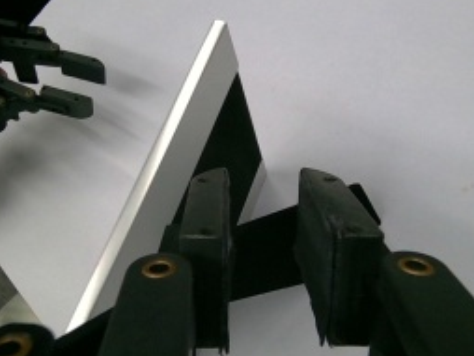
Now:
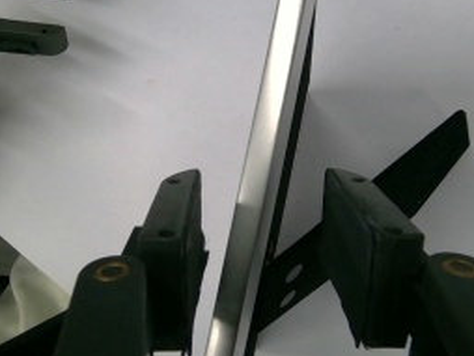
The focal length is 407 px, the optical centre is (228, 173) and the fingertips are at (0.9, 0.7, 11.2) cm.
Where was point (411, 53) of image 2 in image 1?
[346, 150]
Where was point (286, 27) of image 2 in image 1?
[195, 73]
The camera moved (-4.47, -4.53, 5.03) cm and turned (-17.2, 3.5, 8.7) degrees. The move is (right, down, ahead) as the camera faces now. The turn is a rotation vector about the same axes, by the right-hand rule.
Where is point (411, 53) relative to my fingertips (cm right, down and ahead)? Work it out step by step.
In image 1: (346, 150)
Lens distortion: small
Without the rotation = (346, 150) rotated by (17.2, -3.5, -8.7) degrees = (312, 6)
Shift in x = 312 - 411 = -99 px
Pixels from centre = 312 - 228 = 84 px
Depth = (focal length · move right - pixels from centre · move ahead) / shift = (407 · (-4.47) - 84 · 5.03) / (-99) = (-1819.29 - 422.52) / (-99) = -2241.81 / (-99) = 22.6 cm
Right of the camera = (x - centre x) · depth / focal length = (411 - 228) · 22.6 / 407 = 10.2 cm
Down from the camera = (y - centre y) · depth / focal length = (53 - 173) · 22.6 / 407 = -6.7 cm
From the fingertips = (right, down, depth) - fingertips = (10.2, -6.7, 22.6) - (0.9, 0.7, 11.2) = (9.3, -7.4, 11.4) cm
Between the fingers? no
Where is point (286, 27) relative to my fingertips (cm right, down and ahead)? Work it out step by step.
In image 1: (195, 73)
Lens distortion: small
Without the rotation = (195, 73) rotated by (17.2, -3.5, -8.7) degrees = (137, -63)
Shift in x = 137 - 286 = -149 px
Pixels from centre = 137 - 228 = -91 px
Depth = (focal length · move right - pixels from centre · move ahead) / shift = (407 · (-4.47) - (-91) · 5.03) / (-149) = (-1819.29 - (-457.73)) / (-149) = -1361.56 / (-149) = 9.1 cm
Right of the camera = (x - centre x) · depth / focal length = (286 - 228) · 9.1 / 407 = 1.3 cm
Down from the camera = (y - centre y) · depth / focal length = (27 - 173) · 9.1 / 407 = -3.3 cm
From the fingertips = (right, down, depth) - fingertips = (1.3, -3.3, 9.1) - (0.9, 0.7, 11.2) = (0.4, -4.0, -2.1) cm
Between the fingers? no
